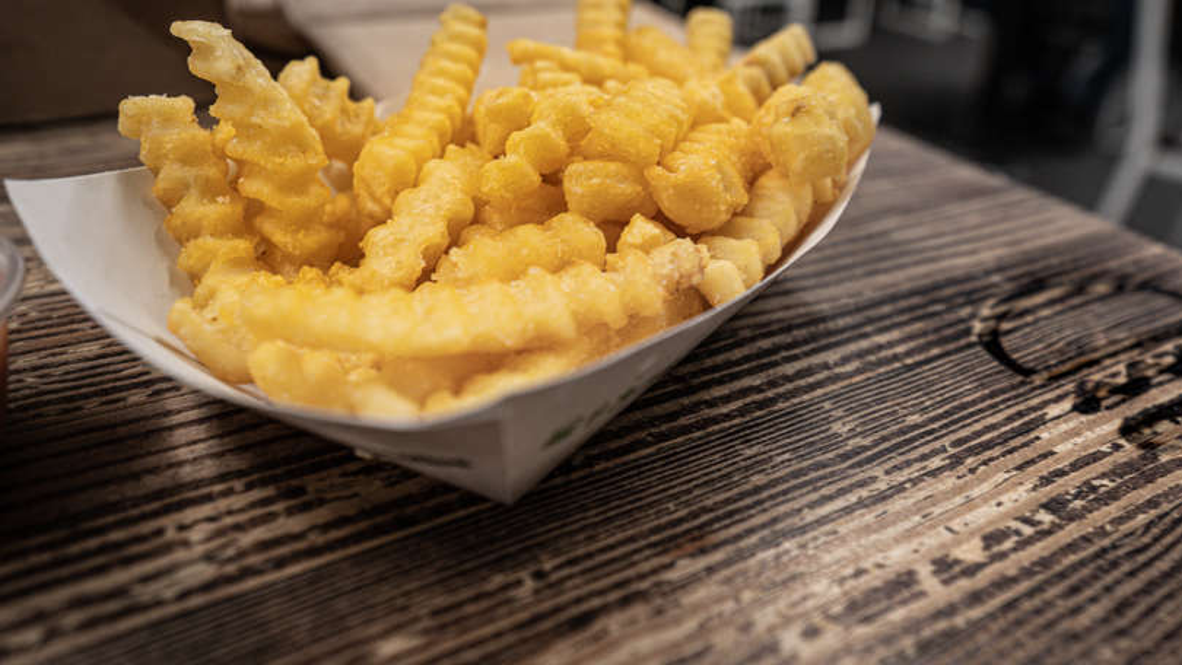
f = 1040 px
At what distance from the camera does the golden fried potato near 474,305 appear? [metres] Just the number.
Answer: 0.176
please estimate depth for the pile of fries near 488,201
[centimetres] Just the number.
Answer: 21.8
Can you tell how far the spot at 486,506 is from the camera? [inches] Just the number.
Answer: 7.8
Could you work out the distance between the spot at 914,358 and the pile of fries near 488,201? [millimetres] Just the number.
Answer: 114
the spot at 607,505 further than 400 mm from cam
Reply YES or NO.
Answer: NO
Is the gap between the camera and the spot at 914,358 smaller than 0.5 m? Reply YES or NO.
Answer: YES
